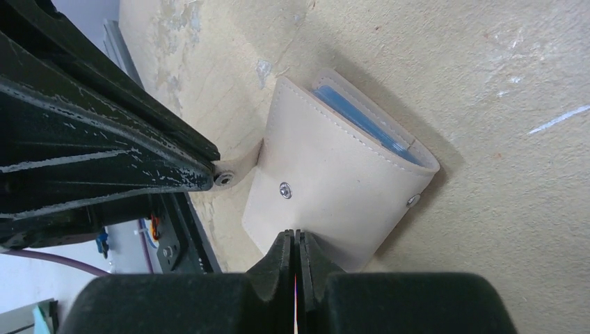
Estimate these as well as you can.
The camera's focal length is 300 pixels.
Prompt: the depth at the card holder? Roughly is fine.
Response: 125 millimetres.

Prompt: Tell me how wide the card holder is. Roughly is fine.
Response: 77 millimetres.

